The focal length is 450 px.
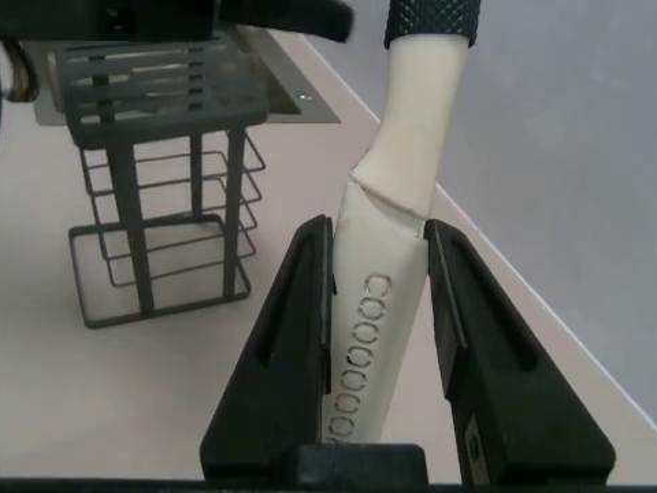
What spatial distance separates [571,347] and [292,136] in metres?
0.52

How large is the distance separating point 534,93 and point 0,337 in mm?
631

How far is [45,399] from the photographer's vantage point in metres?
0.36

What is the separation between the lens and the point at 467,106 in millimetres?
641

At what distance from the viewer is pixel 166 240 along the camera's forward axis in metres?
0.51

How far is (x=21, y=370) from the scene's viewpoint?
373mm

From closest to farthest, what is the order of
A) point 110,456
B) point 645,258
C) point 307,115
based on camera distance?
point 110,456
point 645,258
point 307,115

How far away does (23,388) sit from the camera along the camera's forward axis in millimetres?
365

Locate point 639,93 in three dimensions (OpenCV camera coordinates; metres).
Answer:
(0.342, -0.168, 0.476)

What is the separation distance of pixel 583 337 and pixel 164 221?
1.768 feet

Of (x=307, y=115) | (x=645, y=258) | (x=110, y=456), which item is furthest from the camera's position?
(x=307, y=115)

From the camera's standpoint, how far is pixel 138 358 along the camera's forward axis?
41.1 centimetres

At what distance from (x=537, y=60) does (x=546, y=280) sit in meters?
0.28

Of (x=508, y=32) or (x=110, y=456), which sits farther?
(x=508, y=32)

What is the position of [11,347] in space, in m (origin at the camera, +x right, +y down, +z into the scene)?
(-0.264, 0.084, 0.384)

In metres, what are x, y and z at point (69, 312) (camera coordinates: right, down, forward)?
(-0.237, 0.061, 0.419)

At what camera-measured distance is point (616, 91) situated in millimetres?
492

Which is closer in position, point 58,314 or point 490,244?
point 58,314

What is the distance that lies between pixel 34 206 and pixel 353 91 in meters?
0.55

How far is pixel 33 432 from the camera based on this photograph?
0.35 metres

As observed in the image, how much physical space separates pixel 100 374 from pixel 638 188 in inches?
22.88

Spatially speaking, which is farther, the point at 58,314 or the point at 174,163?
the point at 174,163

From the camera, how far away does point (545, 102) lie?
0.56 metres
